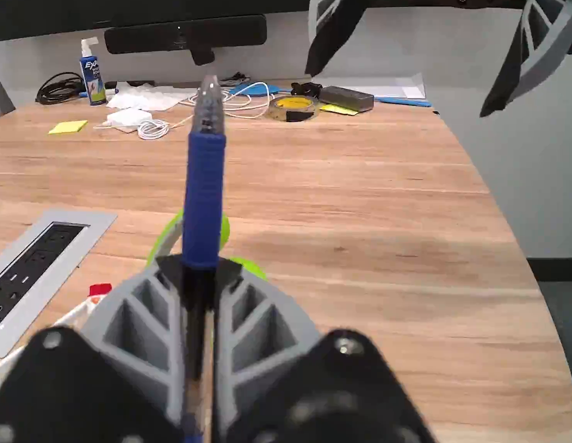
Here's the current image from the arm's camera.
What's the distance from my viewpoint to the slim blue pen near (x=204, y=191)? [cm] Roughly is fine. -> approximately 10 centimetres
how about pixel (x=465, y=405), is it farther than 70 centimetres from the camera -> no
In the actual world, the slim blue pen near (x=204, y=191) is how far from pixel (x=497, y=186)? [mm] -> approximately 1372 millimetres
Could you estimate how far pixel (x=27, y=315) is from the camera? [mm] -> approximately 348 millimetres
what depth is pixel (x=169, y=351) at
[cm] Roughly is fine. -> approximately 8 centimetres
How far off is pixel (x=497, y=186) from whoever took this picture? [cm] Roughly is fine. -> approximately 127 centimetres
